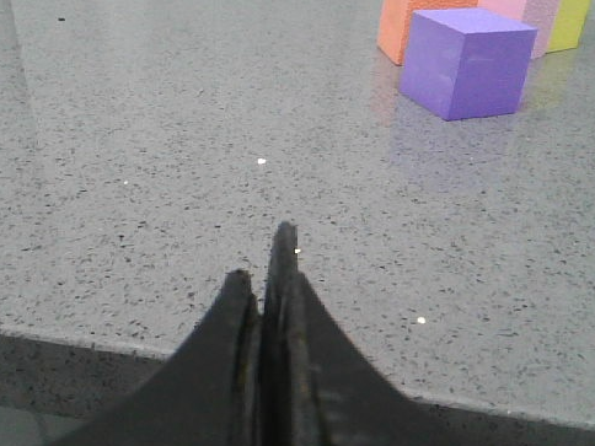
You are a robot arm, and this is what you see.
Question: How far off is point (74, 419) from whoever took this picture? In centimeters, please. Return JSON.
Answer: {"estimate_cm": 22.1}

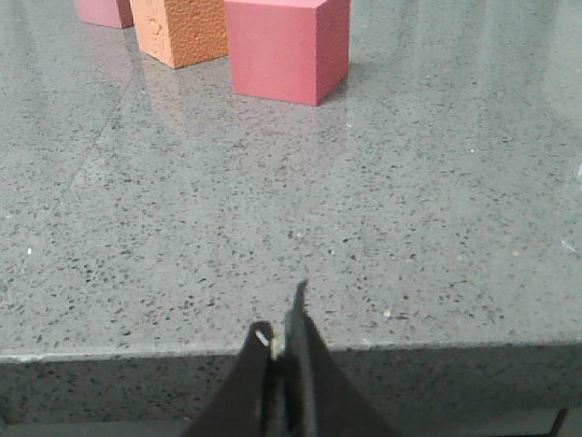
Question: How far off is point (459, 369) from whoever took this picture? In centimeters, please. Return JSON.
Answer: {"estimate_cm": 18.8}

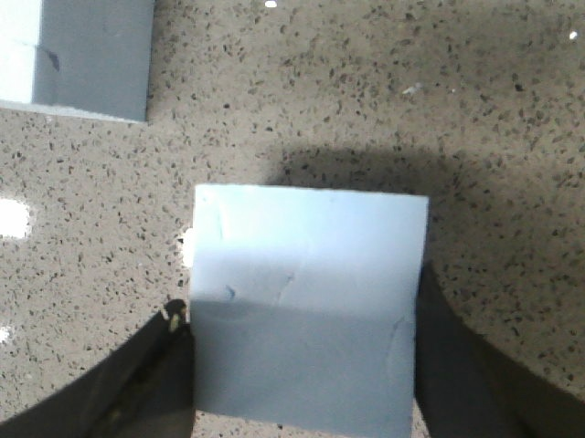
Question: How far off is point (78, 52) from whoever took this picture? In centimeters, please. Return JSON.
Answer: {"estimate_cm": 13.6}

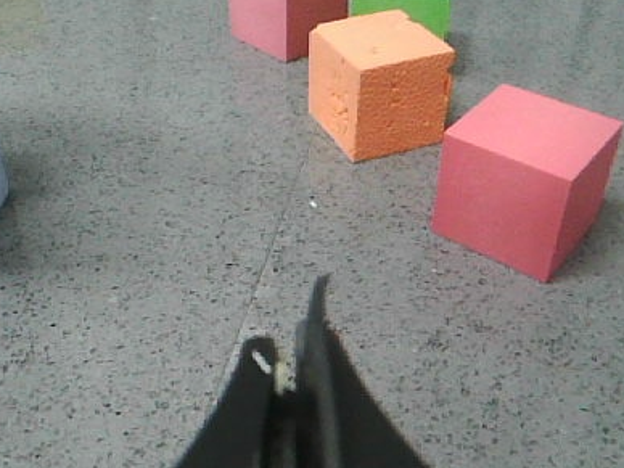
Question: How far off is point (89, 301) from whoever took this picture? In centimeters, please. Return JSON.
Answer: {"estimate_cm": 36.4}

